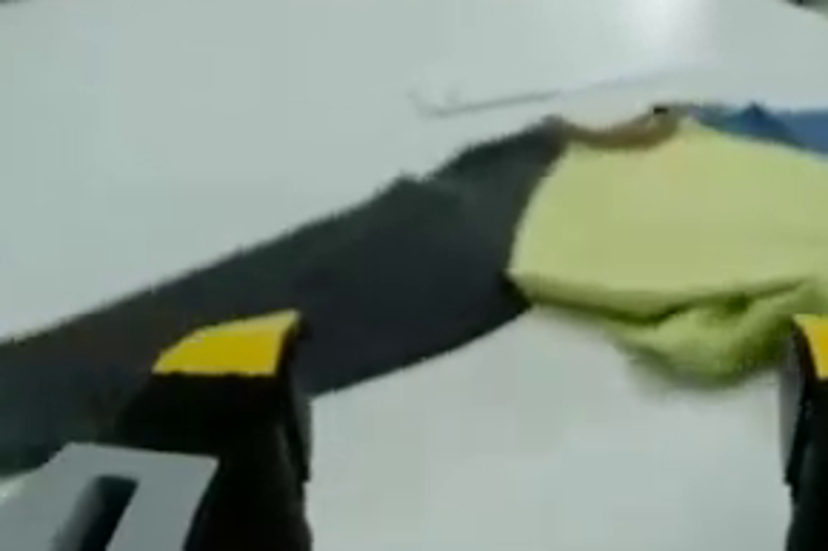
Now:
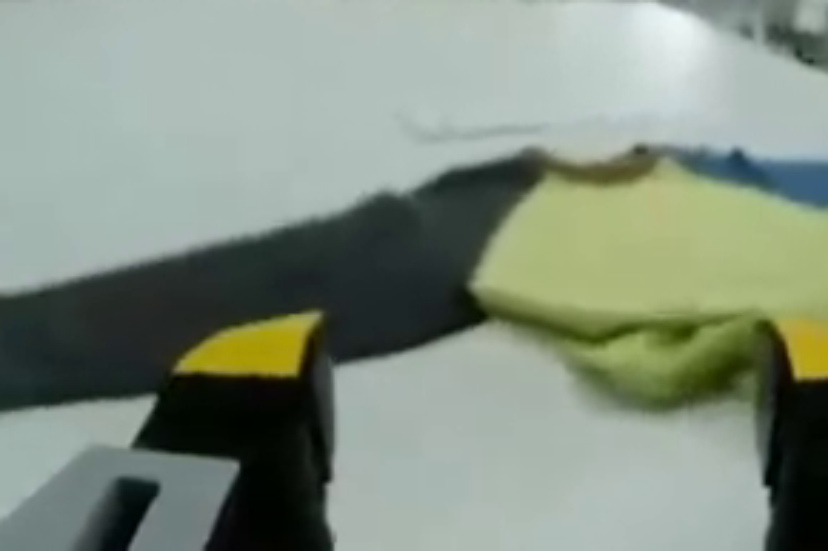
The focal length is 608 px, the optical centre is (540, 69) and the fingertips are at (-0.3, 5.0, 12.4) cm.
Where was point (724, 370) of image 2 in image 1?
[779, 340]
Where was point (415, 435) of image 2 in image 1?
[447, 428]
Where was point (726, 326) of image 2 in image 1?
[782, 297]
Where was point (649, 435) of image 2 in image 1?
[706, 414]
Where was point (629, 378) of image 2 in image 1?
[690, 357]
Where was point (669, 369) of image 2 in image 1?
[728, 344]
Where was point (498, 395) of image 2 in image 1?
[550, 387]
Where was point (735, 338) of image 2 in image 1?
[791, 307]
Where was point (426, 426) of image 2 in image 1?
[461, 419]
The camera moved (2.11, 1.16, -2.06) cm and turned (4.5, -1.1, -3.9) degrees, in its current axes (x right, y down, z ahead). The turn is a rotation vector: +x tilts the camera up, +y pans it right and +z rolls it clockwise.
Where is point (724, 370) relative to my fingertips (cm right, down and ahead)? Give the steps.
In image 1: (779, 340)
Lens distortion: too large to triangulate
Depth by eye ≈ 28.1 cm
Right of the camera ≈ 9.7 cm
Down from the camera ≈ 15.8 cm
From the fingertips = (right, down, depth) - fingertips = (9.7, 15.8, 28.1) - (-0.3, 5.0, 12.4) = (10.0, 10.8, 15.7) cm
Between the fingers? no
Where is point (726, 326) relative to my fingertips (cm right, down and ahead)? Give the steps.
In image 1: (782, 297)
Lens distortion: too large to triangulate
Depth by eye ≈ 28.1 cm
Right of the camera ≈ 9.5 cm
Down from the camera ≈ 13.2 cm
From the fingertips = (right, down, depth) - fingertips = (9.5, 13.2, 28.1) - (-0.3, 5.0, 12.4) = (9.8, 8.2, 15.7) cm
Between the fingers? no
